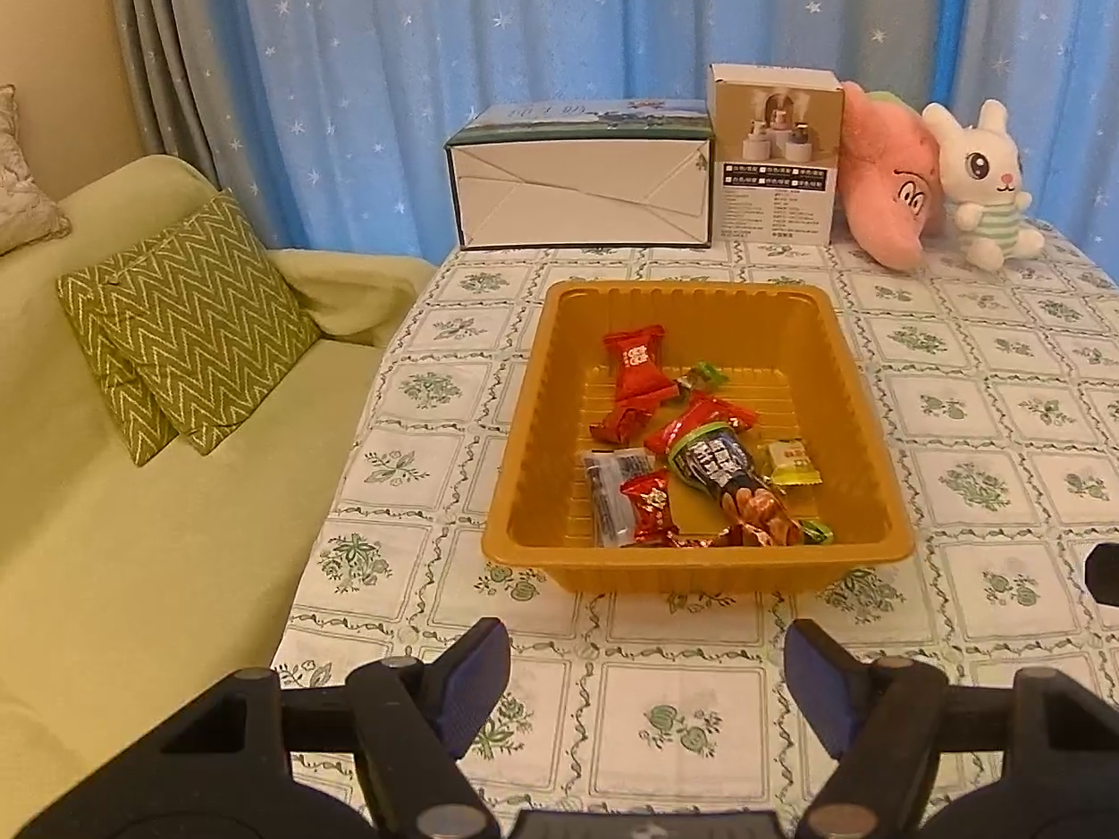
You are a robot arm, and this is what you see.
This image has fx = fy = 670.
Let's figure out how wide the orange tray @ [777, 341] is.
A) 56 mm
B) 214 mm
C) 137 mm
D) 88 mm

B)

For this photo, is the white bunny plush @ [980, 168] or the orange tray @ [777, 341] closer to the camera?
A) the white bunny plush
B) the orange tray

B)

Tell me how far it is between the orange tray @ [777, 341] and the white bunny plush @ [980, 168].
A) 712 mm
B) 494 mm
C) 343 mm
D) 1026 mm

C)

